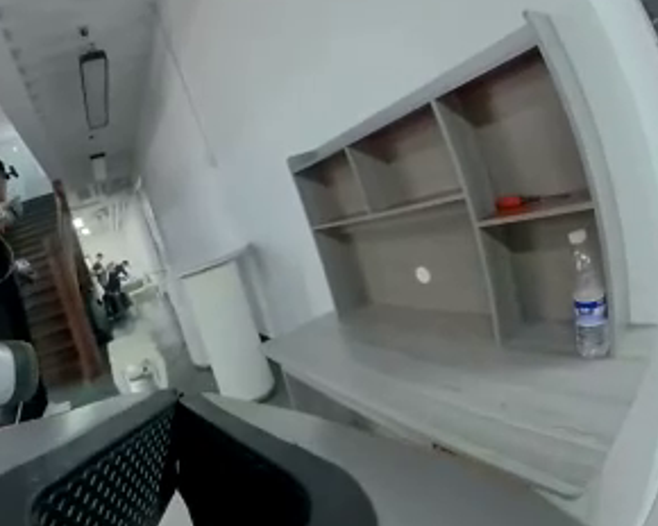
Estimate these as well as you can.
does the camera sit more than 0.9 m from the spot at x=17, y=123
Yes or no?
Yes
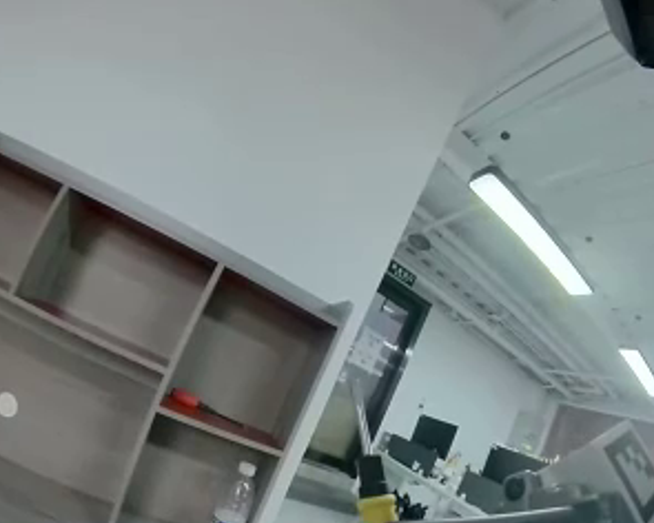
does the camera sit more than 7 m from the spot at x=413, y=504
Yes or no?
No
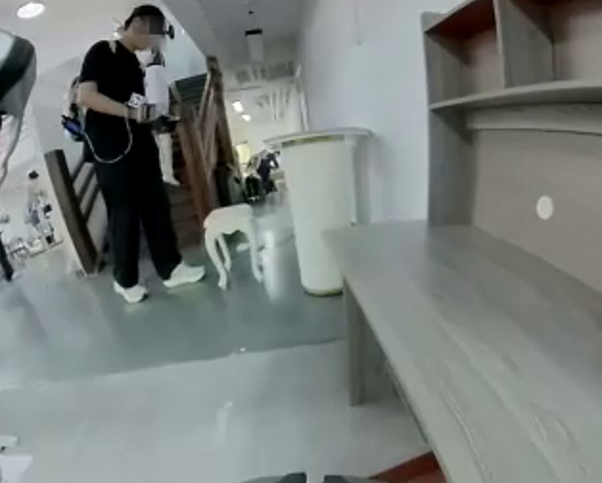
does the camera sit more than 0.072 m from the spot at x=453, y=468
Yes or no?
Yes
